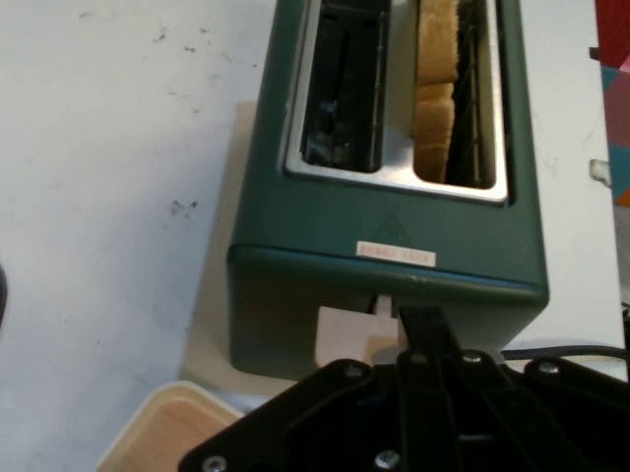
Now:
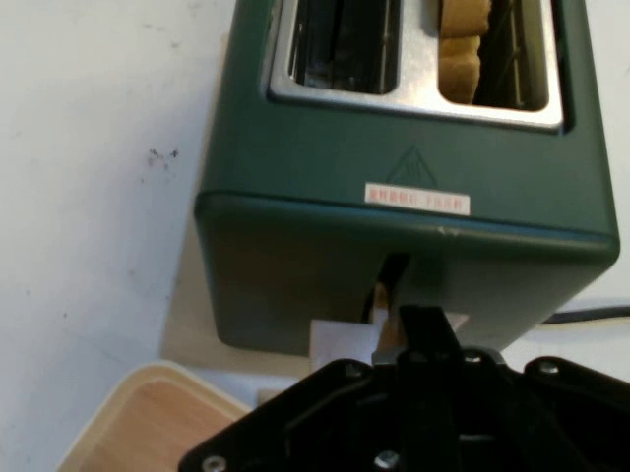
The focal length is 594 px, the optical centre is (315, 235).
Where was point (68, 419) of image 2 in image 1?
[100, 432]
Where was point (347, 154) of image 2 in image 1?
[344, 219]
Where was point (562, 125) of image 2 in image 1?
[507, 199]
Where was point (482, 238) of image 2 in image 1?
[444, 284]
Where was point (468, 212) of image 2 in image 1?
[433, 265]
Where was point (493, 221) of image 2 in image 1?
[452, 272]
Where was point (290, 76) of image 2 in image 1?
[301, 156]
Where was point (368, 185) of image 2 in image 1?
[359, 242]
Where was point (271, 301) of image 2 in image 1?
[279, 331]
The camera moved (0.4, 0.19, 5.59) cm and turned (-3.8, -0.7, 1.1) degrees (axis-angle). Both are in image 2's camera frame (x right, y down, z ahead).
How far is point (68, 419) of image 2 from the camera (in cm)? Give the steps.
Same point in image 1: (100, 432)
Lens distortion: small
With the camera's turn undone = (100, 432) rotated by (3.8, 0.7, -1.1) degrees = (116, 392)
Disparity in x = 116 - 68 = 48 px
Pixels from centre = 116 - 315 = -199 px
Depth = (focal length × move right - pixels from centre × move ahead) / disparity = (594 × 0.4 - (-199) × 5.59) / 48 = (237.6 - (-1112.41)) / 48 = 1350.01 / 48 = 28.1 cm
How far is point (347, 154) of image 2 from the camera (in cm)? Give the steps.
Same point in image 1: (344, 219)
Lens distortion: small
With the camera's turn undone = (344, 219) rotated by (3.8, 0.7, -1.1) degrees = (351, 179)
Disparity in y = 179 - 154 = 25 px
Pixels from centre = 179 - 235 = -56 px
Depth = (focal length × move down - pixels from centre × move ahead) / disparity = (594 × 0.19 - (-56) × 5.59) / 25 = (112.86 - (-313.04)) / 25 = 425.9 / 25 = 17.0 cm
